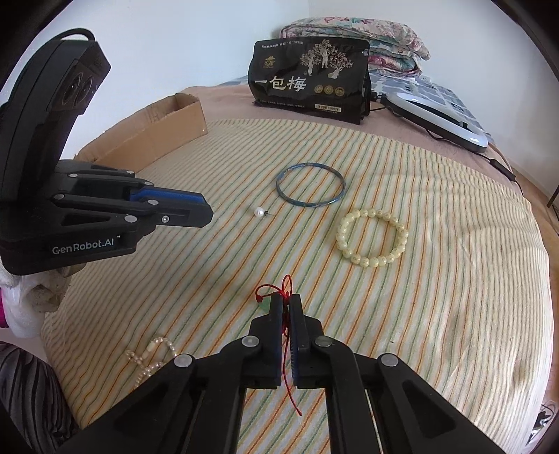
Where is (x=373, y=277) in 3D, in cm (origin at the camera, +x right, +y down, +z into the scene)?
(6.8, 2.5, 14.7)

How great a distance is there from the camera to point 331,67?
0.261m

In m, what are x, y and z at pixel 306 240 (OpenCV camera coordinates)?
(0.020, -0.002, 0.170)

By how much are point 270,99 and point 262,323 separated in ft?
1.342

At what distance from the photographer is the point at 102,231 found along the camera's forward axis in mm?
69

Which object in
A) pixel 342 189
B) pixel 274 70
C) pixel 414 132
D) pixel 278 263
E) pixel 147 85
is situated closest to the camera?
pixel 278 263

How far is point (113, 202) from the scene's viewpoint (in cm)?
8.6

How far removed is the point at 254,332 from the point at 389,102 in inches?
18.39

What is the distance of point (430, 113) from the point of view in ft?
0.849

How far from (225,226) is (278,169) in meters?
0.091

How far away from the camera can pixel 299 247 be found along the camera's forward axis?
0.166 m

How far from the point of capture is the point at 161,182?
24.0cm

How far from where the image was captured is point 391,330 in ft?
0.401

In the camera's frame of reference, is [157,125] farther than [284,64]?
No

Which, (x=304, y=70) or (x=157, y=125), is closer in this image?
(x=157, y=125)

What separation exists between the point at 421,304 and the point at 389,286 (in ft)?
0.098

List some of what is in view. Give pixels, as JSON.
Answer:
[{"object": "pearl strand", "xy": [150, 360]}, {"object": "folded quilt", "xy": [384, 38]}, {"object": "green jade pendant", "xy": [266, 305]}, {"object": "white ring light", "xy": [437, 115]}]

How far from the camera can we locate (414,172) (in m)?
0.209
